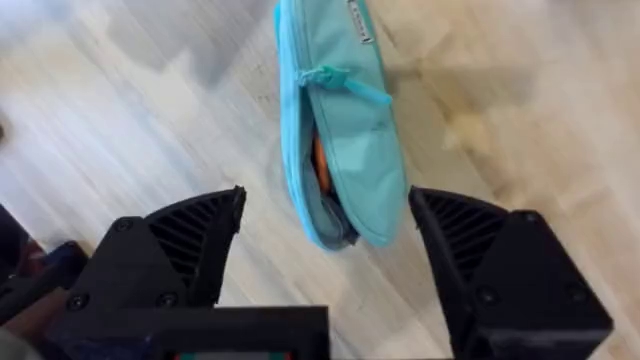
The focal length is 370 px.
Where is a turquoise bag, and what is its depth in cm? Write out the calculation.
Position in the image: (340, 131)
Edge pixels: (280, 130), (392, 114)
Apparent span = √((392 − 280)² + (130 − 114)²) = 113 px
Physical span ≈ 9.3 cm
Distance from the camera = focal length × physical span / apparent span = 370 × 9.3 / 113 = 30.5 cm
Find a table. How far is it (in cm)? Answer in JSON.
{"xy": [121, 111], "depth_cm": 37.6}
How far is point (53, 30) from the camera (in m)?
0.362
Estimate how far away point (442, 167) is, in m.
0.358
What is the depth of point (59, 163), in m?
0.398
